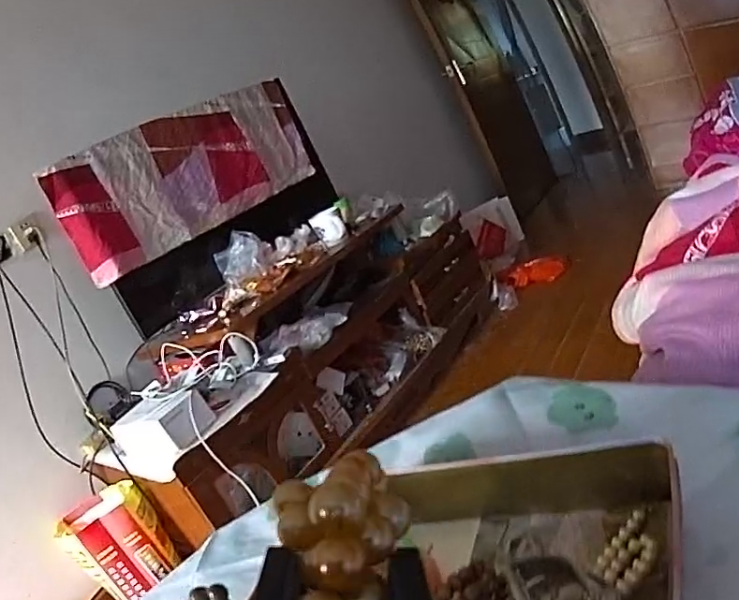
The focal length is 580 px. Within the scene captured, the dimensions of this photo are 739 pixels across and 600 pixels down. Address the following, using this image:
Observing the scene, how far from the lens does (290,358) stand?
1.371 m

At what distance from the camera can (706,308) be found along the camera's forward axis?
0.471 metres

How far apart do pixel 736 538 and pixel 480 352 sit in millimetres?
1714

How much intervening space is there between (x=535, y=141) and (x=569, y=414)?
11.823 ft

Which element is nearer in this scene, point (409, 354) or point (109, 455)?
point (109, 455)

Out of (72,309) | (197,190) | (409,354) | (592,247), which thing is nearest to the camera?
(72,309)

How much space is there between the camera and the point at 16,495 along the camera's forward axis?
122.3 centimetres

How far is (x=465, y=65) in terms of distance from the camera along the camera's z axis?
10.322 ft

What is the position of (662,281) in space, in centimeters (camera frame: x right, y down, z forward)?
(31.4, -3.3, 56.4)

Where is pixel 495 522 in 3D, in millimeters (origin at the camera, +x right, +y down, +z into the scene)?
(70, 119, 292)

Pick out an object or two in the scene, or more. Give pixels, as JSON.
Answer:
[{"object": "pale bead strand", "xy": [618, 543]}]

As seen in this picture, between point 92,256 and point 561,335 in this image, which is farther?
point 561,335

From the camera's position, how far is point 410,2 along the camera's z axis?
9.753 ft

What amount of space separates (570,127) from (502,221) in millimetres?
1729

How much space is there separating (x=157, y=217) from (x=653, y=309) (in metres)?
1.302

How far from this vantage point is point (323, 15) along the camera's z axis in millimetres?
2458

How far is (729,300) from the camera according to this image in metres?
0.451

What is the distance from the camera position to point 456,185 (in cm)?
291.6
